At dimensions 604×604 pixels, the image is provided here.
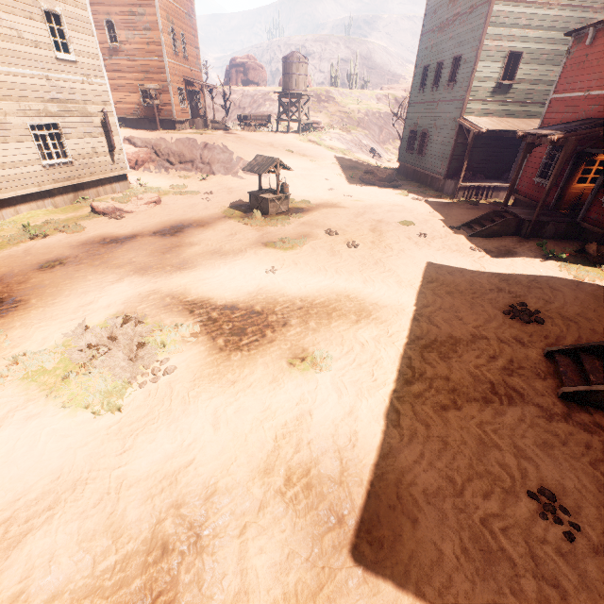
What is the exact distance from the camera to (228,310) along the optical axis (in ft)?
22.8

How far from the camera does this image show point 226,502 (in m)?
3.60

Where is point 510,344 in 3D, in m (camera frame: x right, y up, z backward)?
(4.33, -0.89, -6.29)

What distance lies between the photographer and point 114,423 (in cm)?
448

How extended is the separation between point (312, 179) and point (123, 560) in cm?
2073

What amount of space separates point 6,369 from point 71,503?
311 cm

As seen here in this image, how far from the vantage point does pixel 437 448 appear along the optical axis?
4.23 metres

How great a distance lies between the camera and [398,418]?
4633mm

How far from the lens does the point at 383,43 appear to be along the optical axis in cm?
7575

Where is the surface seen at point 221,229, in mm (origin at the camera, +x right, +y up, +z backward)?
(-3208, 2871, -12008)

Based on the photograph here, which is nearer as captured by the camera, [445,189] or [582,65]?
[582,65]

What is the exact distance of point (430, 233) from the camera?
480 inches

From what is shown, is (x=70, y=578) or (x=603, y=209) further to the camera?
(x=603, y=209)

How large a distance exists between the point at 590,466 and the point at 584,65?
49.3 ft

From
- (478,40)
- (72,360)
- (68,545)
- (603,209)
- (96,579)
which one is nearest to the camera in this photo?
(96,579)

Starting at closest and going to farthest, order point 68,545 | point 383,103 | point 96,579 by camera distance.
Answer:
point 96,579 < point 68,545 < point 383,103

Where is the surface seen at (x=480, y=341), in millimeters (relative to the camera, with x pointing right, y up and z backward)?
(3761, -824, -6352)

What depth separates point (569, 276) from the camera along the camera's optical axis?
860 cm

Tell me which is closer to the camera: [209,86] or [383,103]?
[209,86]

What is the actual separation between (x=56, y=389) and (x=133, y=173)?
20.9m

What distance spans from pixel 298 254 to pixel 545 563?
27.5 feet

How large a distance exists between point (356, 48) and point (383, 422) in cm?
8567

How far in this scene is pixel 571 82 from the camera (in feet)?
39.4
